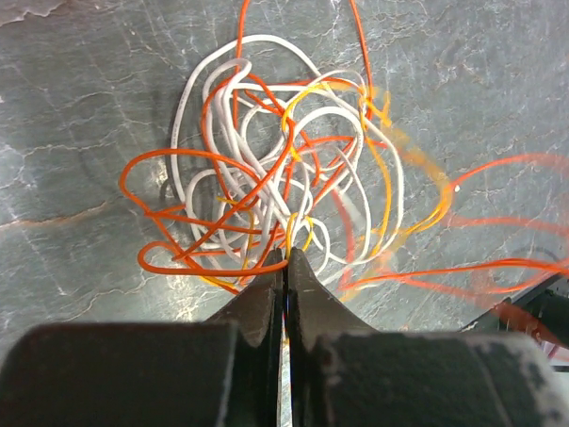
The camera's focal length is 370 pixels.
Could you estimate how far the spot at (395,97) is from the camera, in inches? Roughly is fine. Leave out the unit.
10
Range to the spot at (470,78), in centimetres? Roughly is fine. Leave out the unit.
31
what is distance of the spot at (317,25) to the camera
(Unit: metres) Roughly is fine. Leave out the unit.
0.21
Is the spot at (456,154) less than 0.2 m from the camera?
No.
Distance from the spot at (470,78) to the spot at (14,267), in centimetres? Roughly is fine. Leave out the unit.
34
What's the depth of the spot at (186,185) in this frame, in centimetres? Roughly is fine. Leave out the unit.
18
